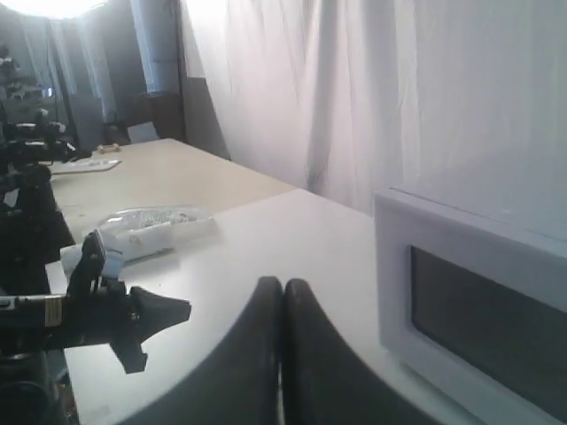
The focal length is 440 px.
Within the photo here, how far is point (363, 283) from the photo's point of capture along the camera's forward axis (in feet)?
2.795

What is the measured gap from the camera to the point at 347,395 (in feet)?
0.218

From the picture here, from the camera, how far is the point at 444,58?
934 millimetres

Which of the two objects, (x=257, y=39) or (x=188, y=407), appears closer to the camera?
(x=188, y=407)

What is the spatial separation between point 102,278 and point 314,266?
0.532 m

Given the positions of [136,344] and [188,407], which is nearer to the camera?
[188,407]

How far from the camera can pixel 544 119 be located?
80.0 cm

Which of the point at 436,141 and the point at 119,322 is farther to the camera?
the point at 436,141

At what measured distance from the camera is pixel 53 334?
454 mm

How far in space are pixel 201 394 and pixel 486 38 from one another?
0.934m

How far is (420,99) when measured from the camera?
101.5cm

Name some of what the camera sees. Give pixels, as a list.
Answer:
- tan table (159, 173)

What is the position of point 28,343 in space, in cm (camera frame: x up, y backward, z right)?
(-15.2, -44.7, -25.7)

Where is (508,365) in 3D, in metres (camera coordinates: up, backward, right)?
(-0.184, -0.472, 0.243)

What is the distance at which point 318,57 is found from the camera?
1291 mm

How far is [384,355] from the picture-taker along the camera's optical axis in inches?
25.73

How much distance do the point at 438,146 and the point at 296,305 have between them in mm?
985

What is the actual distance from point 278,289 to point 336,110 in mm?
1223
